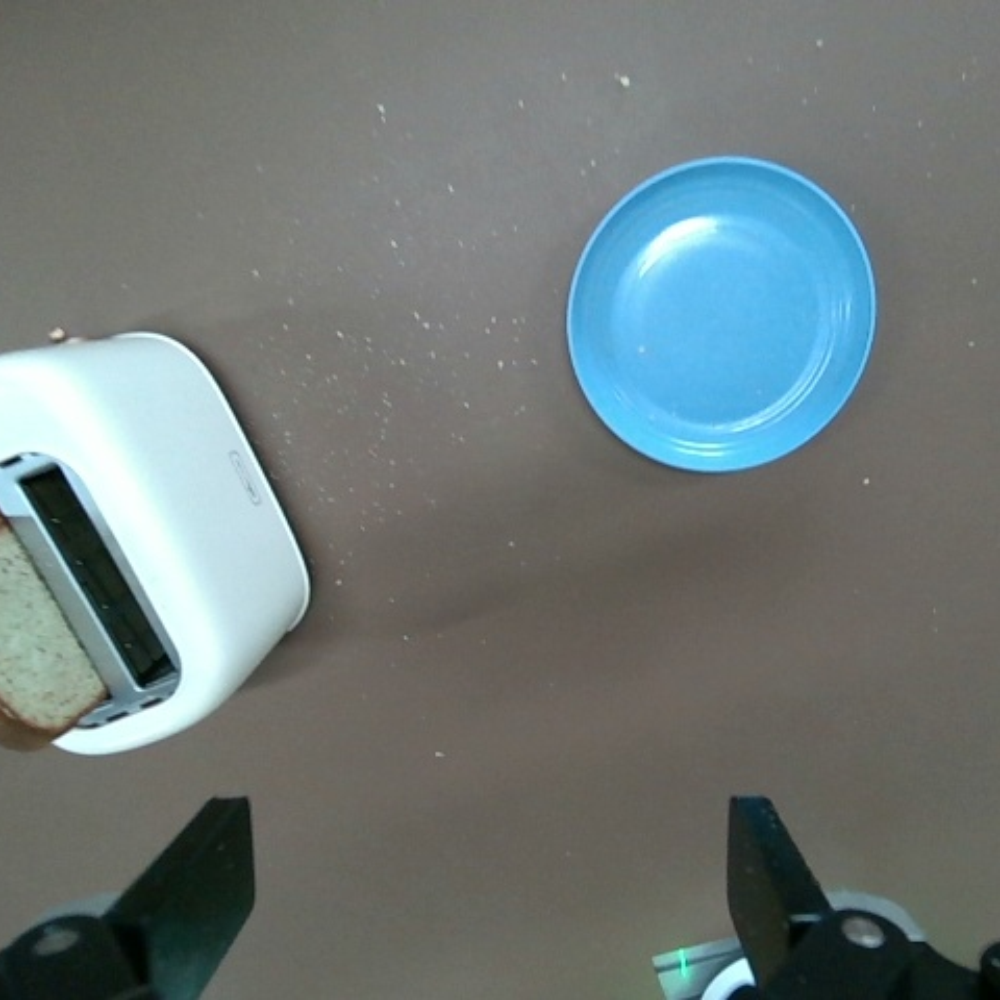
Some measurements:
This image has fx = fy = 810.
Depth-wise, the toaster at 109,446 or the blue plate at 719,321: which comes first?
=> The toaster.
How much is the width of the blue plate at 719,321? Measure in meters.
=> 0.196 m.
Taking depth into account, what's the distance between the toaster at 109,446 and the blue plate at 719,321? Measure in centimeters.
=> 37.2 cm.
